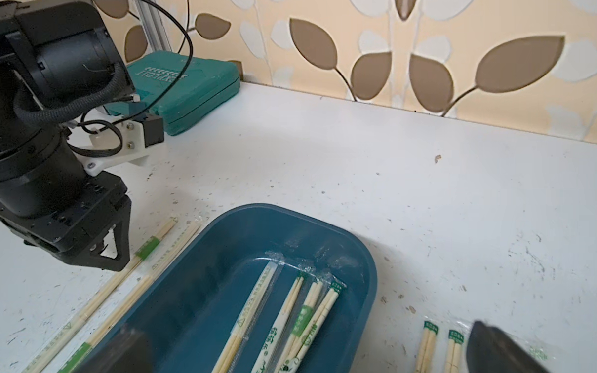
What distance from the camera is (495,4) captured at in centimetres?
43.5

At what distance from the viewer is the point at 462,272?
13.02 inches

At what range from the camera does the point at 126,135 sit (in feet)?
1.063

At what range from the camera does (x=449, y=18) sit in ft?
1.544

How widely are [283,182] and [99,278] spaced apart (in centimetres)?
23.8

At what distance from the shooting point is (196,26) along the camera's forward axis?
0.721 m

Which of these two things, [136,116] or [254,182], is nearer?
[136,116]

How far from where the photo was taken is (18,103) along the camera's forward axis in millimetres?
213

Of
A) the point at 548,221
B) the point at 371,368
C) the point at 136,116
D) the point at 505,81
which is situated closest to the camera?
the point at 371,368

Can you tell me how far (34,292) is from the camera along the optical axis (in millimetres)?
373

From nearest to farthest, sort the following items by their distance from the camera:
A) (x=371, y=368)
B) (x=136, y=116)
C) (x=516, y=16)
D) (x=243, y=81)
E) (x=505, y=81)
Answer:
(x=371, y=368), (x=136, y=116), (x=516, y=16), (x=505, y=81), (x=243, y=81)

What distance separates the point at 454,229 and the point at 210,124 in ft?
1.421

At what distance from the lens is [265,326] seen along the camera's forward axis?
0.310 metres

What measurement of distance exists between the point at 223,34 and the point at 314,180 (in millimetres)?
423

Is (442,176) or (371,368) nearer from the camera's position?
(371,368)

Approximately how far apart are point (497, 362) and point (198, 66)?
0.679 meters

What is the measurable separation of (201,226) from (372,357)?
24.1 centimetres

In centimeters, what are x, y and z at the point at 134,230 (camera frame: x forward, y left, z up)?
(42.6, 20.6, -5.1)

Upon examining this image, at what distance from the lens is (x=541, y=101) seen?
0.474 meters

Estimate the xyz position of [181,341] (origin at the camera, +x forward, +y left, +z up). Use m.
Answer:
(0.308, 0.105, -0.129)

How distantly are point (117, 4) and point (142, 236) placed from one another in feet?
1.884

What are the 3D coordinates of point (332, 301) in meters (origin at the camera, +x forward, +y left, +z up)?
(0.308, -0.032, -0.096)

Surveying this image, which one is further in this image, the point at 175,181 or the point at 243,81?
the point at 243,81
